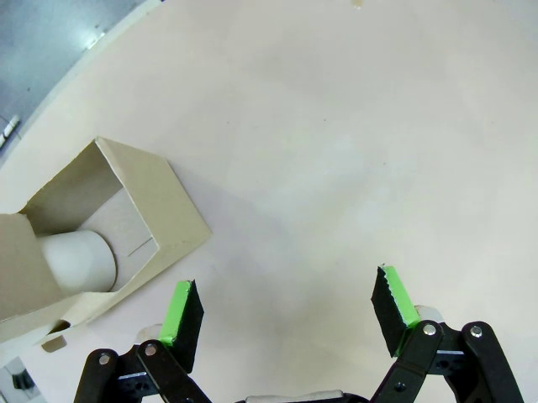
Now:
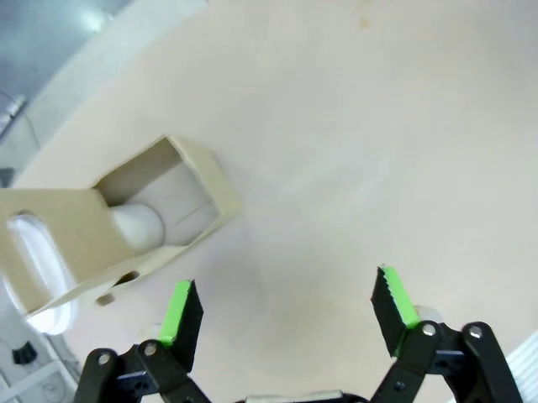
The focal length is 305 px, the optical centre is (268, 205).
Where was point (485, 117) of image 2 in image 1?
[514, 105]
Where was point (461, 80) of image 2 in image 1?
[483, 60]
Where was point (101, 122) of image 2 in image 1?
[54, 134]
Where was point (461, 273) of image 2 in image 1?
[496, 305]
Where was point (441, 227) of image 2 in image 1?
[472, 250]
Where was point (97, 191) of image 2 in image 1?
[23, 216]
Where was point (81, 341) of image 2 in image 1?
[46, 382]
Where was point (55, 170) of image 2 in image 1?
[12, 190]
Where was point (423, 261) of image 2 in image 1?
[449, 295]
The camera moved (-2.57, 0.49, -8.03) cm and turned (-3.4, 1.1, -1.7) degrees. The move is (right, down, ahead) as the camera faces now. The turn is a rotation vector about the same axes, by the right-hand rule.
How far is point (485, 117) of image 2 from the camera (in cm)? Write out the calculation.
Same point in image 1: (514, 105)
Lens distortion: too large to triangulate
Estimated depth ≈ 29.0 cm
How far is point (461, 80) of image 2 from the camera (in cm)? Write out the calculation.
Same point in image 1: (483, 60)
Lens distortion: too large to triangulate
Estimated depth ≈ 29.3 cm
